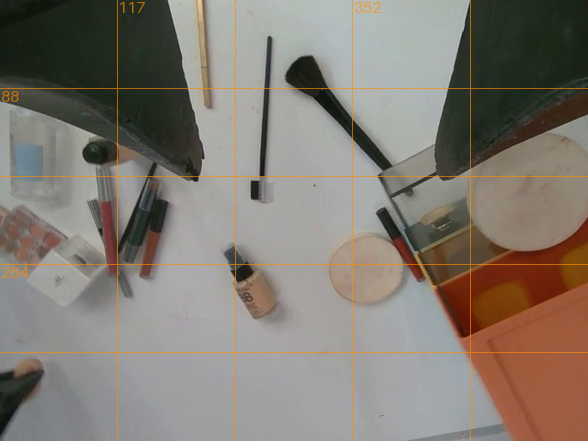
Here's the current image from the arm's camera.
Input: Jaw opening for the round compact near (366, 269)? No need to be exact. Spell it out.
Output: nine centimetres
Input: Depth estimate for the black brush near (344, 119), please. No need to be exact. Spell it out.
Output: forty-two centimetres
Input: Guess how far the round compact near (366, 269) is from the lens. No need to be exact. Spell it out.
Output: forty-seven centimetres
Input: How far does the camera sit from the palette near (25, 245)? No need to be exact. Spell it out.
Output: forty-eight centimetres
